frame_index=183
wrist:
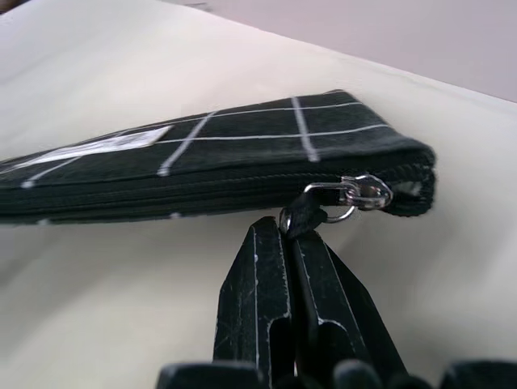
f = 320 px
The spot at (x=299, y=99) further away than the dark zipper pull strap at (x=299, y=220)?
Yes
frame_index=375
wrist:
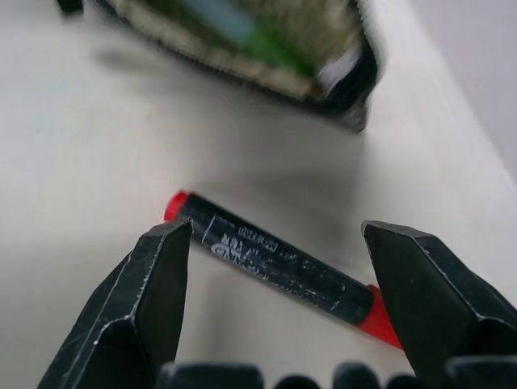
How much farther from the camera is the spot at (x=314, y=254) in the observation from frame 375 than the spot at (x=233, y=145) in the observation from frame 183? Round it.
5cm
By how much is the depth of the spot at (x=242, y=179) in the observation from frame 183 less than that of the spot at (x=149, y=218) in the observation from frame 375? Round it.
6cm
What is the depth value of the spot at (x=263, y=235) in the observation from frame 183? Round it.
8cm
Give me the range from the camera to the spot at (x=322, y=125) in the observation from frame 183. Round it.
12cm
